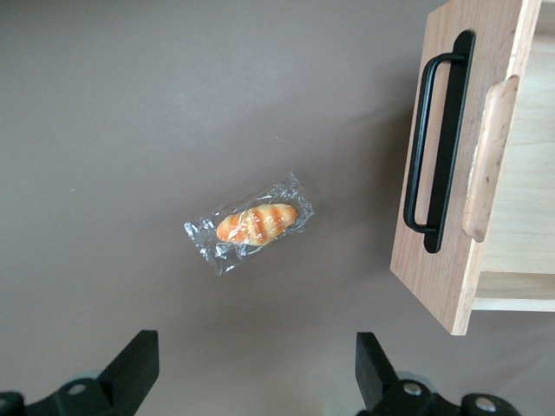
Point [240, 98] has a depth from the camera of 50 centimeters.
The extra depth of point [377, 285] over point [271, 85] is 9 centimeters.
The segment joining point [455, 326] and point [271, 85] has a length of 39 centimeters.
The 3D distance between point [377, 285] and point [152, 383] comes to 51 centimeters.
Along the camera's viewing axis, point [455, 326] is 30 centimeters out.
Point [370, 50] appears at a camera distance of 50 centimeters.
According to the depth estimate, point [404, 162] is 55 centimeters from the camera.
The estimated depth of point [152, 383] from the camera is 14 centimeters.
